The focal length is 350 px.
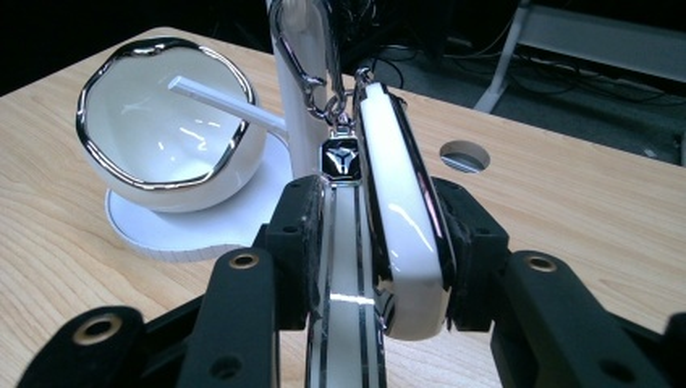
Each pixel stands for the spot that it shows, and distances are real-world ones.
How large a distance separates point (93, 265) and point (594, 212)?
417 mm

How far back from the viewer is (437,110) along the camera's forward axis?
0.408 metres

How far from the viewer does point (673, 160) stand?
1.282 metres

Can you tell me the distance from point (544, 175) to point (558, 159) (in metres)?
0.033

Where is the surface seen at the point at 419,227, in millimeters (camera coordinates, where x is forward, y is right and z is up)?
(76, 17, -7)

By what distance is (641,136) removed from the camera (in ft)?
4.521

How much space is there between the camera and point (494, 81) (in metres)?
1.517

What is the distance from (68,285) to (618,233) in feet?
1.431

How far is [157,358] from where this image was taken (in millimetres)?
60

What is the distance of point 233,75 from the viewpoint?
270mm

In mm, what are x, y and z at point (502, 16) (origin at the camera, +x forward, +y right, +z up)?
(1656, 759, 839)

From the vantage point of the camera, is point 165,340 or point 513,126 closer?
point 165,340

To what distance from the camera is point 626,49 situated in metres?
1.225

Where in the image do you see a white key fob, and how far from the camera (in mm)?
(403, 235), 75 mm

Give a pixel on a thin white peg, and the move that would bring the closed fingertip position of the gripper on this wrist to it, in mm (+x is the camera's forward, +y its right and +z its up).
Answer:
(227, 102), offset (37, -58, 45)

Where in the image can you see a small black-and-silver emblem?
[340, 159]

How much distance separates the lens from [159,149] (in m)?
0.302

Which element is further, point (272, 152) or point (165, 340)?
point (272, 152)

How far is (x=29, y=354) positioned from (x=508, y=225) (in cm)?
35.9
